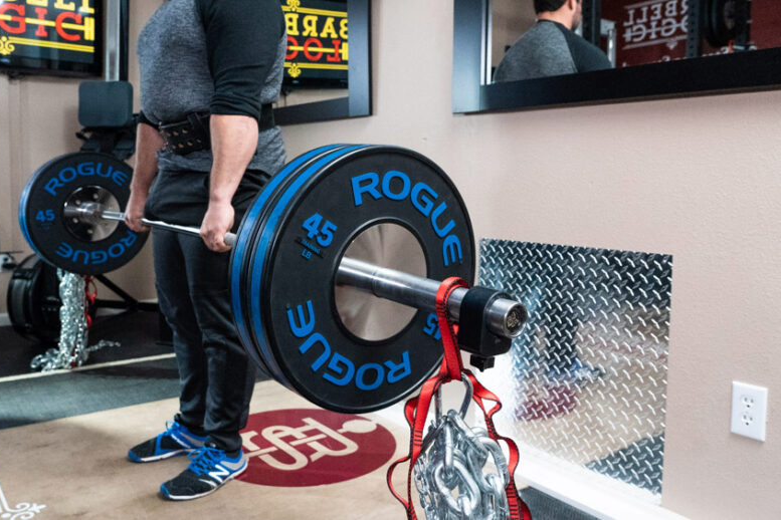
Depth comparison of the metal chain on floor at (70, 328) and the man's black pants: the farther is the metal chain on floor.
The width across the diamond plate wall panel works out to 2.0ft.
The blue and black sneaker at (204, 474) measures 0.4ft across.
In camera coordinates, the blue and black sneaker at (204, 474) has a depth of 7.6ft.
